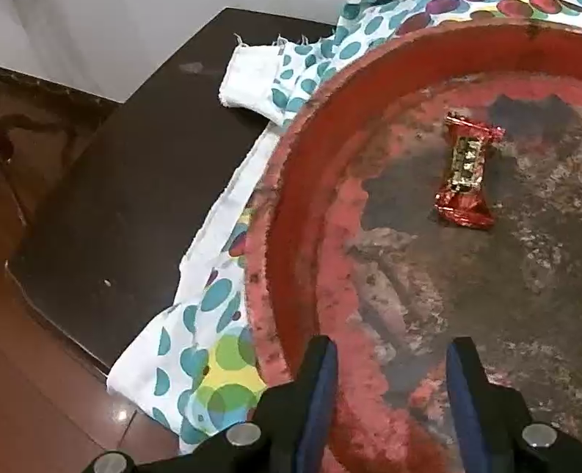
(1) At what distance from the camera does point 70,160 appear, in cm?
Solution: Somewhere near 113.9 cm.
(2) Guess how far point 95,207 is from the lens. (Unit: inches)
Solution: Maybe 17.8 in.
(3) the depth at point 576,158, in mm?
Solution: 221 mm from the camera.
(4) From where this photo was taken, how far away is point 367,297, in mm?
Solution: Point 367,297 sits about 200 mm away.
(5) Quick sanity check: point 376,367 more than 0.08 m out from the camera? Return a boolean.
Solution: true
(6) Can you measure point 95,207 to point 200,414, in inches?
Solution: It comes to 13.0 in.
